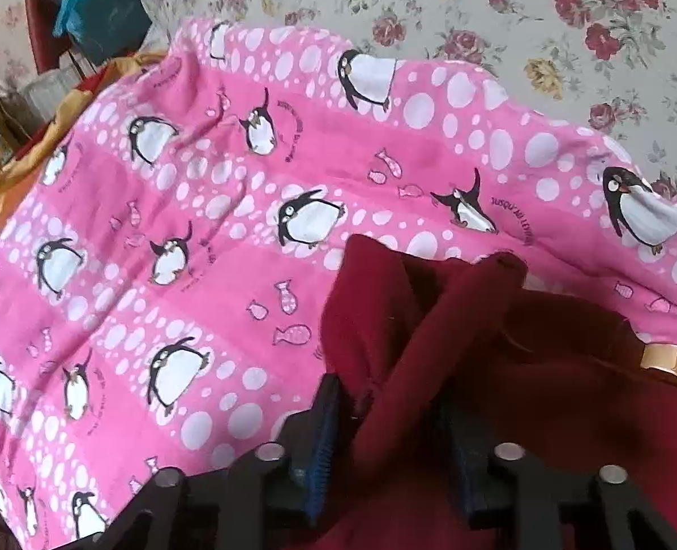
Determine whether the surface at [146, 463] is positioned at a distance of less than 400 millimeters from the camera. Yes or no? yes
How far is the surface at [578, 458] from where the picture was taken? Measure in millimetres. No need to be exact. 111 millimeters
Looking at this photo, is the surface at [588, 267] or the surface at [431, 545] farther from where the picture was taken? the surface at [588, 267]
